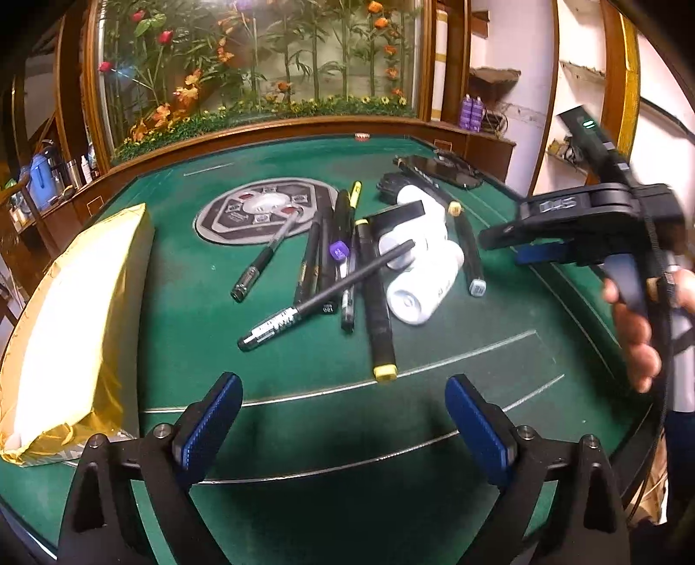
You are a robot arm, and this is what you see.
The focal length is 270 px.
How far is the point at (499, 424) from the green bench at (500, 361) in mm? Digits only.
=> 104
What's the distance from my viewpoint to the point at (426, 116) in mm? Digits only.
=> 1175
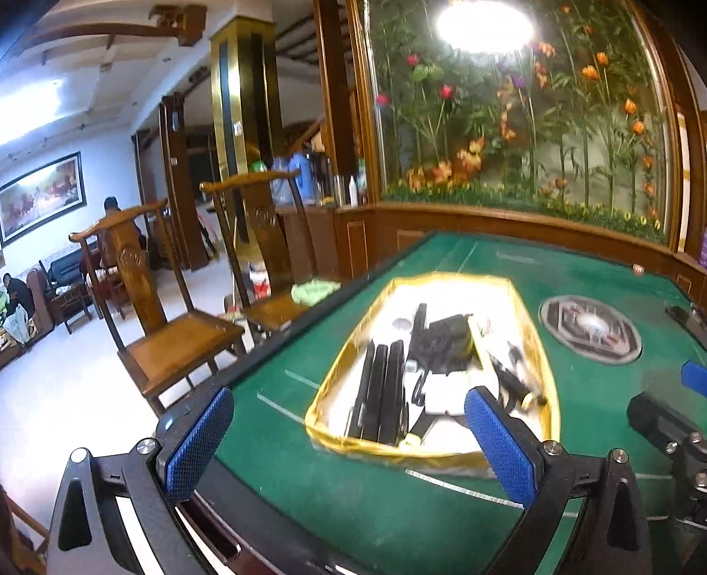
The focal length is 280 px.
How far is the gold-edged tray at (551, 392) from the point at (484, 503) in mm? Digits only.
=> 97
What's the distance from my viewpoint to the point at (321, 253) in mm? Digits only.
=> 1715
